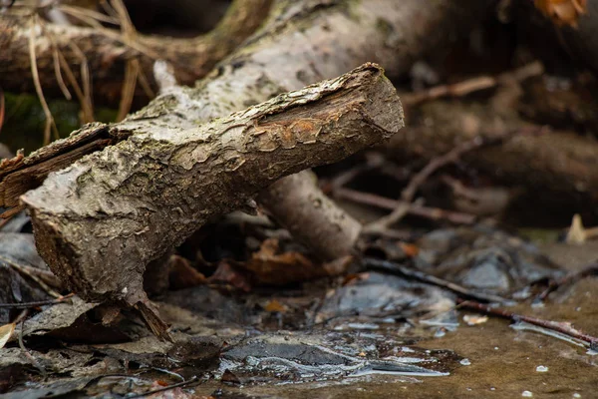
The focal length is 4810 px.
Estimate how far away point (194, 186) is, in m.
3.68
